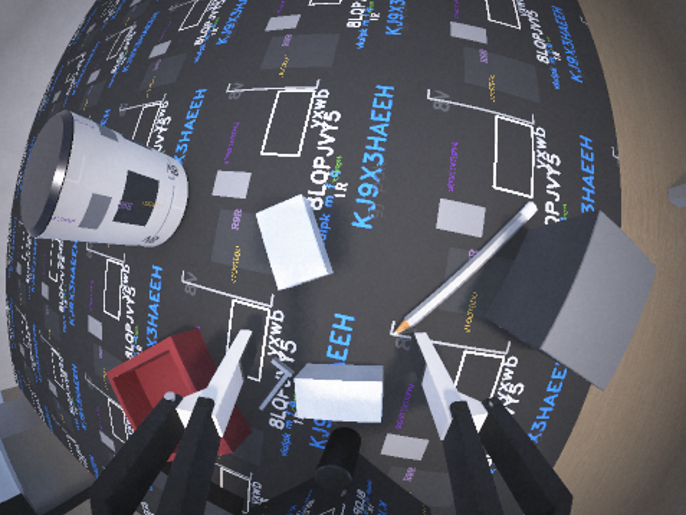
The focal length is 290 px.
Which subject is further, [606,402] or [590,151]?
[606,402]

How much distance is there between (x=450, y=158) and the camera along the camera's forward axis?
0.530ft

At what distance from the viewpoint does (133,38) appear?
0.22 m

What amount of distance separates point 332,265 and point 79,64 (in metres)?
0.54

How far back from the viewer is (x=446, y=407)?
9.4 centimetres

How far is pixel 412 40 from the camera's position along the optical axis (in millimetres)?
167

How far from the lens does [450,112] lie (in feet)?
0.53

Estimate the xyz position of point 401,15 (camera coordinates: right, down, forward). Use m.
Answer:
(0.048, -0.192, 0.168)

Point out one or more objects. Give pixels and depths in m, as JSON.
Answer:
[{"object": "tray", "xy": [166, 377], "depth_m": 0.189}, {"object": "pencil", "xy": [468, 269], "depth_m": 0.152}, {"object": "hex key", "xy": [278, 383], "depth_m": 0.170}, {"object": "block", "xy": [340, 393], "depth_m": 0.142}, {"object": "cylinder", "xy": [338, 461], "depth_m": 0.129}, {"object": "can", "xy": [99, 186], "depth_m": 0.110}]

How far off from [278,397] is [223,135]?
0.19m

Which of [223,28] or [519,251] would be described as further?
[223,28]

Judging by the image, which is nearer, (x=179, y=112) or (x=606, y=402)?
(x=179, y=112)

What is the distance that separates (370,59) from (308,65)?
4.5 centimetres

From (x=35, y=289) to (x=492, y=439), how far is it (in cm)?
52.9

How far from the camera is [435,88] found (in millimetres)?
164

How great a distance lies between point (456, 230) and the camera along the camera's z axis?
160 mm

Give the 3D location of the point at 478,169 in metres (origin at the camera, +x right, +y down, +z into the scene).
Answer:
(0.083, -0.054, 0.158)

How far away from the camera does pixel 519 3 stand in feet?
0.49
